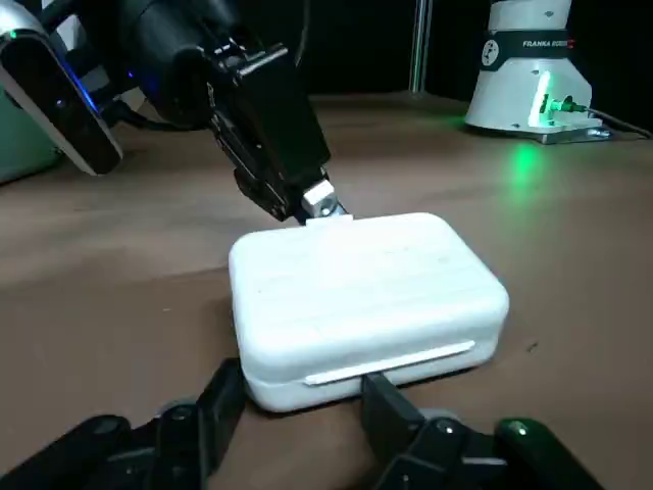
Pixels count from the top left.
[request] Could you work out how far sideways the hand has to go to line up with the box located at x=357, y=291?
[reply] 0.019 metres right
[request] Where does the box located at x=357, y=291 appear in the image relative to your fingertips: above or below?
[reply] Above
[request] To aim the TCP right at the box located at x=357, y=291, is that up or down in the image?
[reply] Up
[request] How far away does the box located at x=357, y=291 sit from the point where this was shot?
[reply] Approximately 0.150 metres
